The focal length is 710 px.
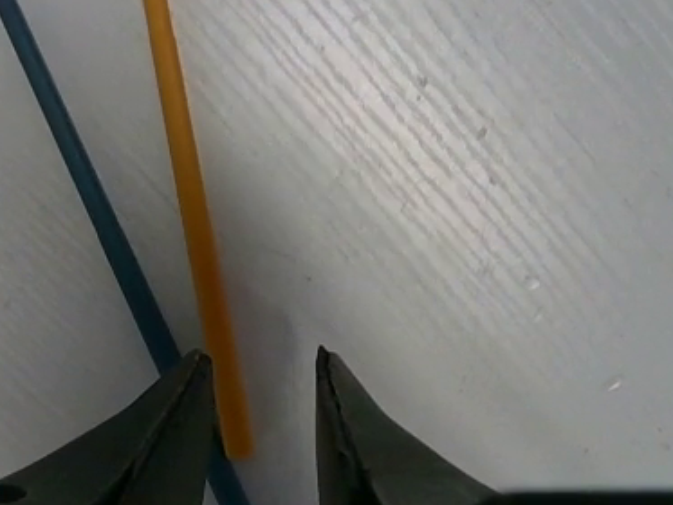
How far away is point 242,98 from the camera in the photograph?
16.8cm

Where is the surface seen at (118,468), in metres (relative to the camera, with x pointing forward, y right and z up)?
(0.081, -0.026, -0.026)

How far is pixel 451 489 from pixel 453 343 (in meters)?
0.105

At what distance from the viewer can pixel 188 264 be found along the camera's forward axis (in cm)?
17.2

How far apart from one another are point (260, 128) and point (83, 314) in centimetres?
6.3

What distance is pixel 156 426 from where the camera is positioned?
96 millimetres

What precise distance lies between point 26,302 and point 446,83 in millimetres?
115

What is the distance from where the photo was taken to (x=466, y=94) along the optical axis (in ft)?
0.568

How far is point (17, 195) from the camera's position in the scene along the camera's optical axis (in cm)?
16.6

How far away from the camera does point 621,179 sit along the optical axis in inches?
7.07

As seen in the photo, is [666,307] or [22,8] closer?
[22,8]

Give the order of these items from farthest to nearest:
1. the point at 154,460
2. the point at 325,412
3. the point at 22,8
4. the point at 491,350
the point at 491,350 > the point at 22,8 > the point at 325,412 > the point at 154,460

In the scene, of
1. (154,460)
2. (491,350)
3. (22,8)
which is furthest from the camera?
(491,350)

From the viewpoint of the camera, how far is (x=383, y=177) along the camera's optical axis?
0.174 meters

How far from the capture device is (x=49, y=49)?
0.534 ft

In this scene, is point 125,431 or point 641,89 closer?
point 125,431

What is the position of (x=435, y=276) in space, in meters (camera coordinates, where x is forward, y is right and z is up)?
(0.178, 0.025, -0.006)

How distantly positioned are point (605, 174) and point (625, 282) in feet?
0.092

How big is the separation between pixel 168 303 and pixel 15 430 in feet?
0.171

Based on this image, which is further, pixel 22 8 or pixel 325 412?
pixel 22 8

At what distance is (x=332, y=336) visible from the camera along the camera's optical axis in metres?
0.178

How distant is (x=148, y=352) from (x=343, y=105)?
0.077 m

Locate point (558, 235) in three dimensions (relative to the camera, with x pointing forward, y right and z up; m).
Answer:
(0.180, 0.055, 0.004)
